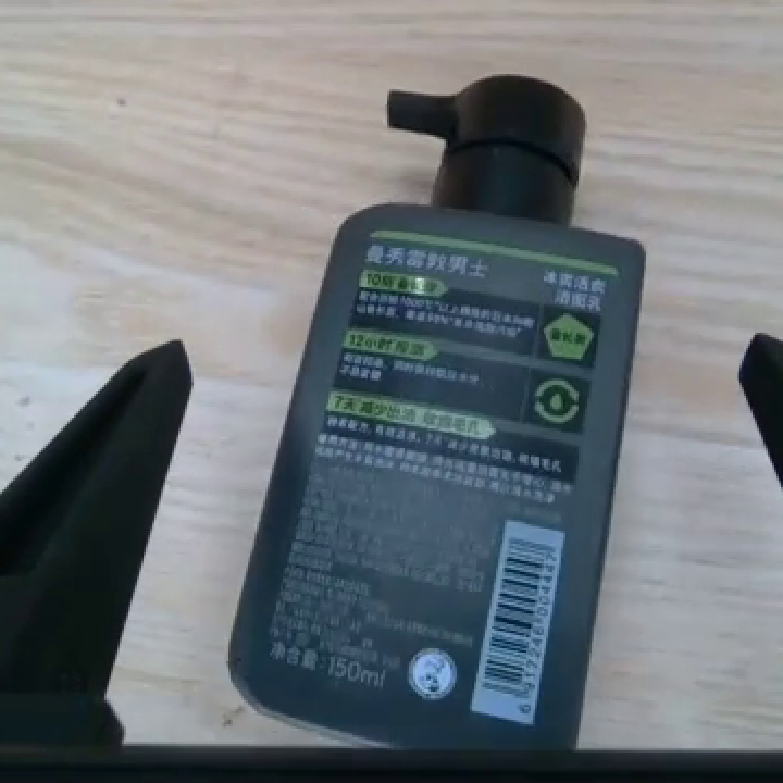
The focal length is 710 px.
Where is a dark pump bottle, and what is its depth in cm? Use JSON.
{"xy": [409, 644], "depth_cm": 11.8}
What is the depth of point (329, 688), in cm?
11.8
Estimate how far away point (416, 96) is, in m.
0.168
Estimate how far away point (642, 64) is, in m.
0.205
